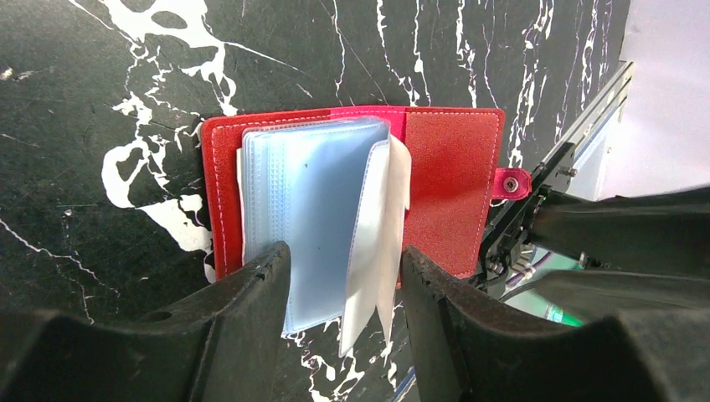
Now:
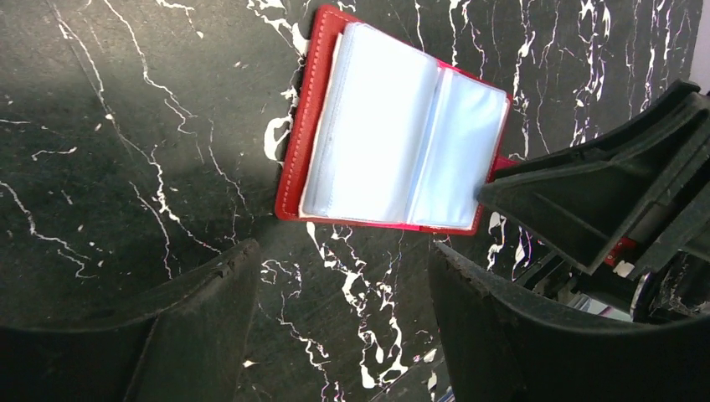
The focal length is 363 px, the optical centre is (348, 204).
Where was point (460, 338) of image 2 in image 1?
on the gripper
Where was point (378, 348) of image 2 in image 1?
[328, 368]
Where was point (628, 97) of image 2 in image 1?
[575, 29]
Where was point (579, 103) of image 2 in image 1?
[528, 45]
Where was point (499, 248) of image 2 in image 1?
hidden
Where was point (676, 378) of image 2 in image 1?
on the gripper
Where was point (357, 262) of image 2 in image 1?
hidden
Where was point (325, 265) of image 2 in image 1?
hidden
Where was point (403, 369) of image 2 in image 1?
[360, 375]
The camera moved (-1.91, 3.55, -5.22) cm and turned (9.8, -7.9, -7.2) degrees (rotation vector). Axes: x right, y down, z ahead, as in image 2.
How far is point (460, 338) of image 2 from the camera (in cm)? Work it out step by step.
In image 1: it moves with the camera, so can't triangulate
Depth ≈ 10.5 cm
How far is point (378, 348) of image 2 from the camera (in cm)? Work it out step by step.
In image 1: (328, 368)
Lens distortion: small
With the camera's turn undone = (328, 368) rotated by (-9.8, 7.9, 7.2) degrees = (352, 448)
Shift in y = 448 - 348 = 100 px
Pixels from centre = 448 - 204 = 244 px
Depth = (focal length × move down - pixels from centre × move ahead) / shift = (363 × 3.55 - 244 × (-5.22)) / 100 = (1288.65 - (-1273.68)) / 100 = 2562.33 / 100 = 25.6 cm
